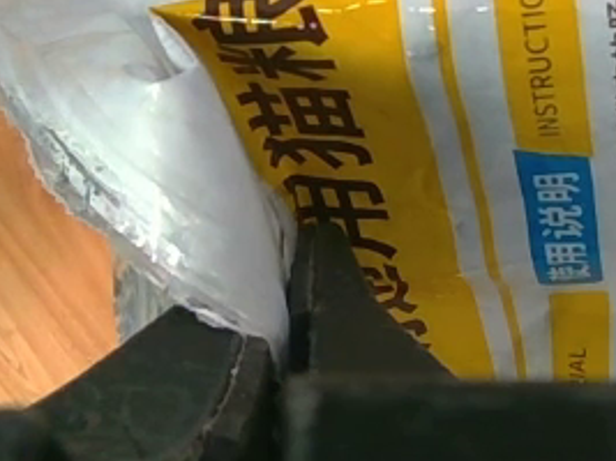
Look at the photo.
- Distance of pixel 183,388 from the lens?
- 3.4 inches.
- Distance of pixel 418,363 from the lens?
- 3.6 inches.
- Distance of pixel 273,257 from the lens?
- 4.6 inches.
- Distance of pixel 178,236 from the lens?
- 4.5 inches.
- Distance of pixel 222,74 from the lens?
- 5.3 inches.
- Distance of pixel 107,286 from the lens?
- 17.7 inches.
